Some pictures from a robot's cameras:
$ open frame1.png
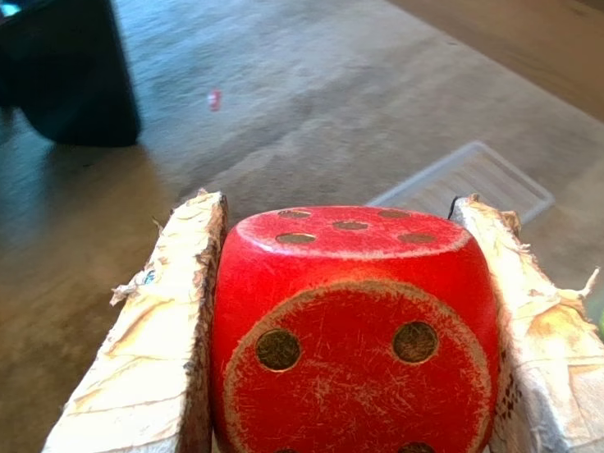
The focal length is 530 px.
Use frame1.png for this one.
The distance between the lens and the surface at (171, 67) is 127 centimeters.
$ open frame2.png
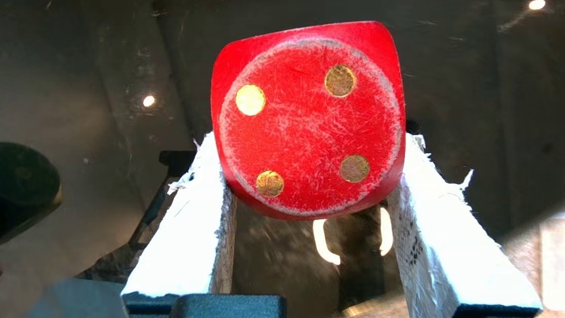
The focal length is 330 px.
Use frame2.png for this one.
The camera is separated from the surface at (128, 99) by 24 centimeters.
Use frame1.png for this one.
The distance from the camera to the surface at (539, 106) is 107 centimeters.
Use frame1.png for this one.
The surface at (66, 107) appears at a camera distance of 103 centimeters.
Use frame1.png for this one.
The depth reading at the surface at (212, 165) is 105 centimeters.
